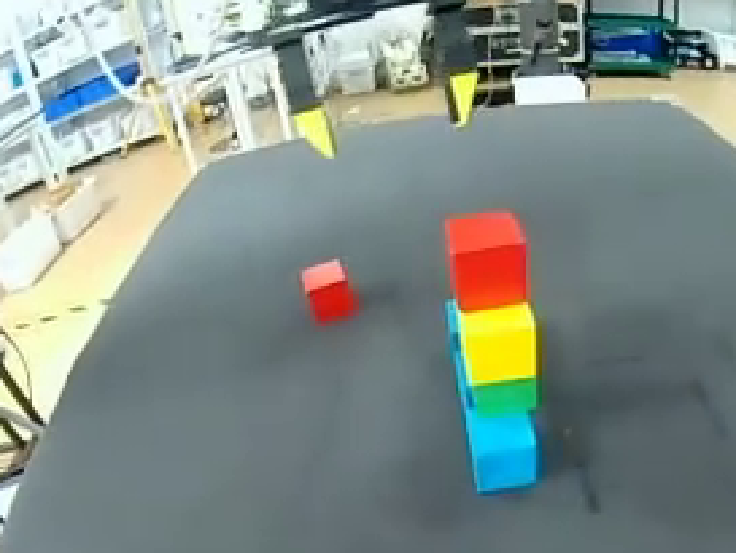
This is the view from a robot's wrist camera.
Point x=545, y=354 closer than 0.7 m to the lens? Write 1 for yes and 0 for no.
1
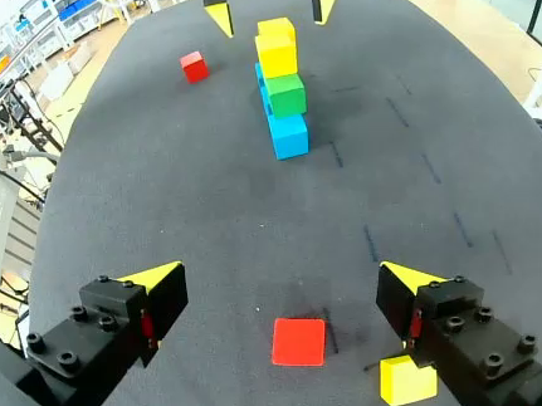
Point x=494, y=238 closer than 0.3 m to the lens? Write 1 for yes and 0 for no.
1
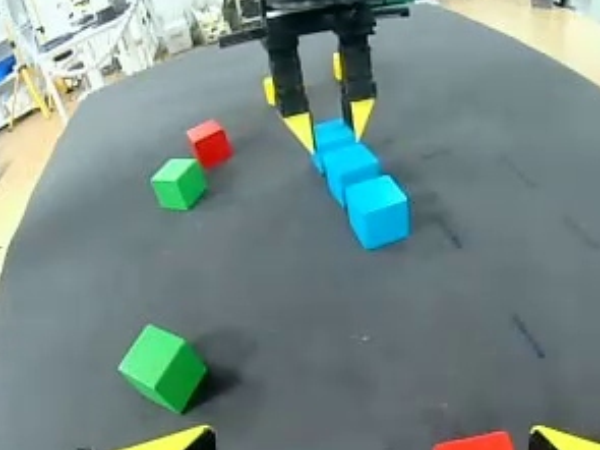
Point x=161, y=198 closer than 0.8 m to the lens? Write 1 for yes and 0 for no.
1
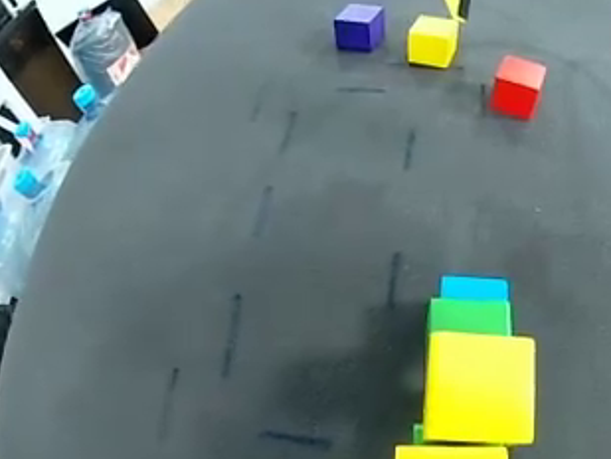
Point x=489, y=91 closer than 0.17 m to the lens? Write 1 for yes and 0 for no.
0
